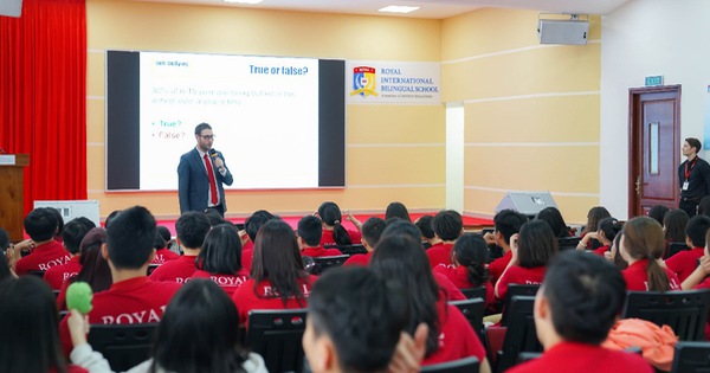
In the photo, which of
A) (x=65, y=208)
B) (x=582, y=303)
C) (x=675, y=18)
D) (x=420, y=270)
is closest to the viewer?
(x=582, y=303)

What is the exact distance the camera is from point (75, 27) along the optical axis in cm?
1197

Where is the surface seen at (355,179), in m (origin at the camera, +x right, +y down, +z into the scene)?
(0.01, -0.12, 13.95)

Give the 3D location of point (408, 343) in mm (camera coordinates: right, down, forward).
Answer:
(103, 301, 1548)

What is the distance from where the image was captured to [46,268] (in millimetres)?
4859

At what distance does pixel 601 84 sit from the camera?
11383 mm

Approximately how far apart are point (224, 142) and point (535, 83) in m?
4.93

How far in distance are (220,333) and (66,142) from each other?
11.0m

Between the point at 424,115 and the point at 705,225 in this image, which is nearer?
the point at 705,225

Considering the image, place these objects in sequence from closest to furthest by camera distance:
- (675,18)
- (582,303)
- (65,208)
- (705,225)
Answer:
(582,303) → (705,225) → (65,208) → (675,18)

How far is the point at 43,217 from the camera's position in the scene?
4.96 m

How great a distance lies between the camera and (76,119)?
12109mm

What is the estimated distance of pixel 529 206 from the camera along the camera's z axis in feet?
32.8

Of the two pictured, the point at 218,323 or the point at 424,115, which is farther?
the point at 424,115

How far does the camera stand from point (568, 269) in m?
1.82

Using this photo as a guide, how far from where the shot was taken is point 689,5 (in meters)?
9.90

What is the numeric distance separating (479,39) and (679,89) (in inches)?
162

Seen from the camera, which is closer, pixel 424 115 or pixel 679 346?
pixel 679 346

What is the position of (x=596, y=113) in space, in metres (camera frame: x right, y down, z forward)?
(3.44, -1.04, 11.50)

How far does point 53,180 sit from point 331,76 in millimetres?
4691

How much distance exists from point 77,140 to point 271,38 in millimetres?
3444

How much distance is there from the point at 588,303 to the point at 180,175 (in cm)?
648

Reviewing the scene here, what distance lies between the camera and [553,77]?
39.3 ft
